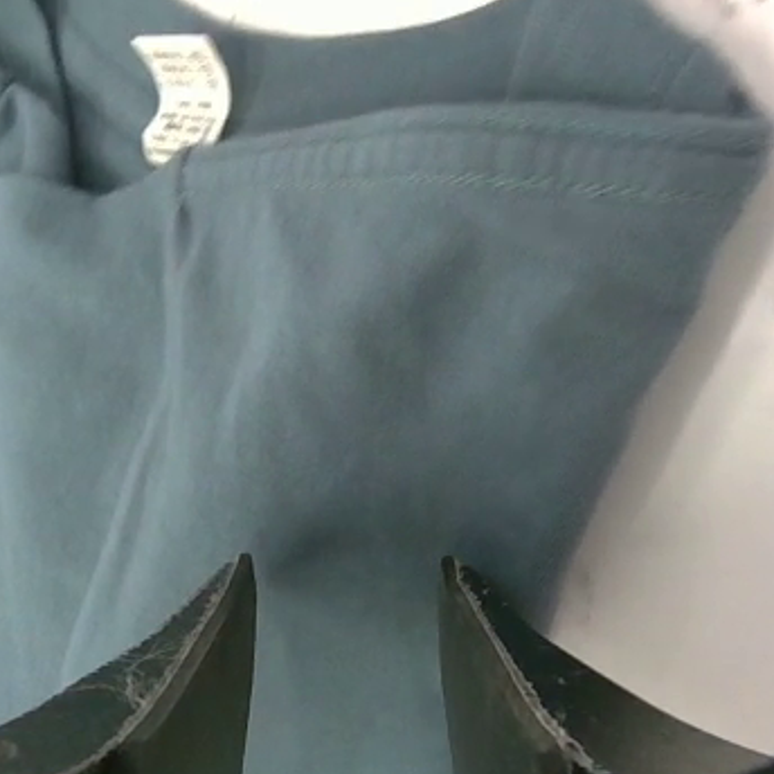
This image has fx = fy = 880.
The small white tag near [181, 97] has a depth from the camera of 18.7 cm.
The lateral offset of the small white tag near [181, 97] from the gripper fingertips is 3.5 cm to the left.
